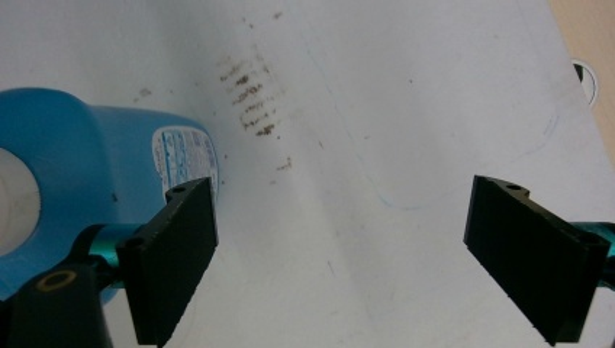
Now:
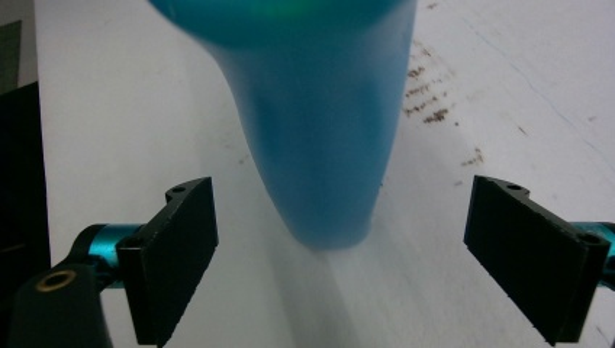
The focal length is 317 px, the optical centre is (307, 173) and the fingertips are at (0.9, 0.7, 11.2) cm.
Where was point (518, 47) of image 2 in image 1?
[336, 69]
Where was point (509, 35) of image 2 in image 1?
[333, 56]
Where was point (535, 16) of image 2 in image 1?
[357, 38]
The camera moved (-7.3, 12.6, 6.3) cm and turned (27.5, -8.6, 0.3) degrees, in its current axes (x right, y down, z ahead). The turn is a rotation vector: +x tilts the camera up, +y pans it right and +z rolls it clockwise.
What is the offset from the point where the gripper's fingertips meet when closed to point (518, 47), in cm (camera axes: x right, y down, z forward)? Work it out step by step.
Same point in image 1: (336, 69)
Lens distortion: small
Corrected for the turn = (336, 69) rotated by (-27.5, 8.6, -0.3) degrees = (384, 225)
Parallax in y = 225 − 47 = 178 px
Pixels from centre = 225 − 173 = 52 px
Depth = (focal length × move down − pixels from centre × move ahead) ÷ parallax = (317 × 12.6 − 52 × 6.3) ÷ 178 = (3994.2 − 327.6) ÷ 178 = 3666.6 ÷ 178 = 20.6 cm
Right of the camera ≈ 13.9 cm
Down from the camera ≈ -8.3 cm
From the fingertips = (right, down, depth) − fingertips = (13.9, -8.3, 20.6) − (0.9, 0.7, 11.2) = (13.0, -9.0, 9.4) cm
Between the fingers? no
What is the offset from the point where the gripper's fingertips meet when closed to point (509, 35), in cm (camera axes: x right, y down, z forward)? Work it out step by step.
Same point in image 1: (333, 56)
Lens distortion: small
Corrected for the turn = (333, 56) rotated by (-27.5, 8.6, -0.3) degrees = (380, 212)
Parallax in y = 212 − 35 = 177 px
Pixels from centre = 212 − 173 = 39 px
Depth = (focal length × move down − pixels from centre × move ahead) ÷ parallax = (317 × 12.6 − 39 × 6.3) ÷ 177 = (3994.2 − 245.7) ÷ 177 = 3748.5 ÷ 177 = 21.2 cm
Right of the camera ≈ 13.8 cm
Down from the camera ≈ -9.3 cm
From the fingertips = (right, down, depth) − fingertips = (13.8, -9.3, 21.2) − (0.9, 0.7, 11.2) = (12.9, -10.0, 10.0) cm
Between the fingers? no
